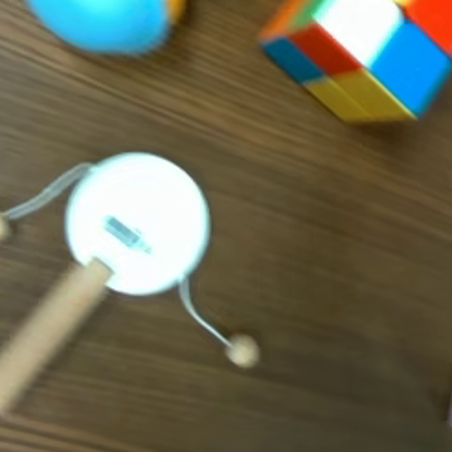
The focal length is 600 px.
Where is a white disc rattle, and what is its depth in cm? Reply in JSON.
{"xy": [136, 215], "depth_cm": 21.4}
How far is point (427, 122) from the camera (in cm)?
26.2
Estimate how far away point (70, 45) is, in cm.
21.5
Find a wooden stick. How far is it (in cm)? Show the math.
Location: (57, 316)
Endpoints: (26, 320), (60, 348)
Apparent span = sqrt((60 - 26)**2 + (348 - 320)**2) = 44 px
True span ~ 1.5 cm
Depth = focal length * true span / apparent span = 600 * 1.5 / 44 = 20.5 cm
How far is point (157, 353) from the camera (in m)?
0.23
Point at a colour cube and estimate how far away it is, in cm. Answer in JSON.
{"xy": [368, 32], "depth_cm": 19.5}
